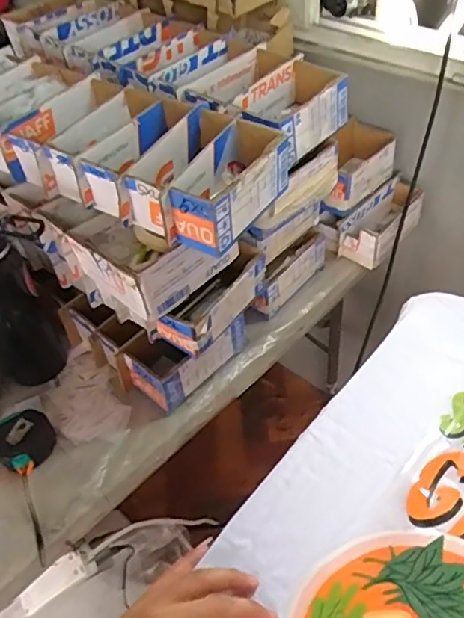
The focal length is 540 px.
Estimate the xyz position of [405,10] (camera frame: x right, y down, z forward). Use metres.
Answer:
(0.331, -0.573, 0.983)

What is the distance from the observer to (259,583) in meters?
0.46

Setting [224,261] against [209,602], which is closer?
[209,602]

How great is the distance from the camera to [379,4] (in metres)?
0.95

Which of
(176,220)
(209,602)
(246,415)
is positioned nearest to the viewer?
(209,602)

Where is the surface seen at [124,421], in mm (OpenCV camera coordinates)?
(-143, 151, 754)

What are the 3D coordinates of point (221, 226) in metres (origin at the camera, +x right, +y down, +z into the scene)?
(-0.010, -0.085, 0.557)

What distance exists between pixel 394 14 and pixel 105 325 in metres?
0.78

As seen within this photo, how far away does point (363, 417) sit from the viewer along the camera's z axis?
561mm

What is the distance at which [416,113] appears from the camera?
851 mm

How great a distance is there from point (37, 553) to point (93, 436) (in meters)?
0.15

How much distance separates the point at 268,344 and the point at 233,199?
1.047 ft

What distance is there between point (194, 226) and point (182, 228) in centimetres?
1.5

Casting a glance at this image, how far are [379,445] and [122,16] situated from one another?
33.89 inches

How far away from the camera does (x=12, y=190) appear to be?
2.359 feet

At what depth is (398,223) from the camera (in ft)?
2.87

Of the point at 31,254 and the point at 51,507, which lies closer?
the point at 51,507

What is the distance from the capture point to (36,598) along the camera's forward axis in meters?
0.73

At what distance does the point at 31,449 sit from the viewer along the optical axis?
2.318 feet

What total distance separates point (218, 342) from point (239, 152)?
25.2 cm

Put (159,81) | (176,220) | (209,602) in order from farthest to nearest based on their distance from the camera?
(159,81), (176,220), (209,602)

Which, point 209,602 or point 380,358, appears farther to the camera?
point 380,358

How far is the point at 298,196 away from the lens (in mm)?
731
